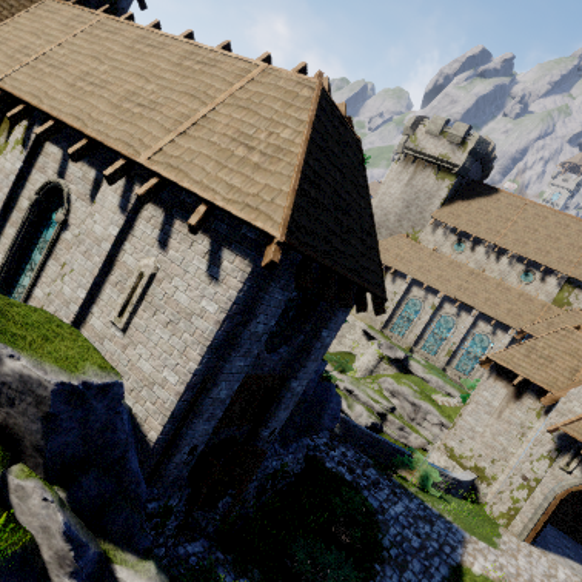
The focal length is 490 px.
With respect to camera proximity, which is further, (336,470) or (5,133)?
(336,470)

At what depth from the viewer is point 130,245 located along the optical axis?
9.63 m

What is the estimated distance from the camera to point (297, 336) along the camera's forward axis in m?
12.2

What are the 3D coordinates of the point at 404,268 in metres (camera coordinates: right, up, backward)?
(9.85, 2.08, -46.73)

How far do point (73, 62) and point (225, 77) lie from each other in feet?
14.3

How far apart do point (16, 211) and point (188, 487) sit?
7.73 m

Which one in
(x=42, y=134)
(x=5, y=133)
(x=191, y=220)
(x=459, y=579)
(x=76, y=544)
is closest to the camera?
(x=76, y=544)

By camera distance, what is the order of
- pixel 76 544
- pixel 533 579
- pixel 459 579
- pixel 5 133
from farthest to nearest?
pixel 533 579 → pixel 459 579 → pixel 5 133 → pixel 76 544

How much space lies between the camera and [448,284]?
45.5 metres

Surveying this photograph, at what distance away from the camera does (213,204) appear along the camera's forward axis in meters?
8.31

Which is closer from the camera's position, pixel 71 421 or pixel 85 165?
pixel 71 421

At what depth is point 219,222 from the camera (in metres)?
8.87

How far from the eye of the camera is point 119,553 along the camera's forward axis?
7.15m

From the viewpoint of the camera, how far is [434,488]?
2151 centimetres

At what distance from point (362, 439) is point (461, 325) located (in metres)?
25.3

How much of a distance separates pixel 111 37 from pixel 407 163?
140ft

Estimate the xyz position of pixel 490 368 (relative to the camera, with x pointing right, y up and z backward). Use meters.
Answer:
(9.84, -3.91, -27.03)

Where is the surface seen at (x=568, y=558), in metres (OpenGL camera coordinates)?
(11.73, -11.52, -23.69)

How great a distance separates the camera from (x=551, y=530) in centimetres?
2674

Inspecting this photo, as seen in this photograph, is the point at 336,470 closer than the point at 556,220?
Yes

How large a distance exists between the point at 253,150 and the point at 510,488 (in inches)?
788

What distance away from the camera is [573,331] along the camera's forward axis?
1054 inches

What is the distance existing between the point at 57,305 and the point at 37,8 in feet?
33.8
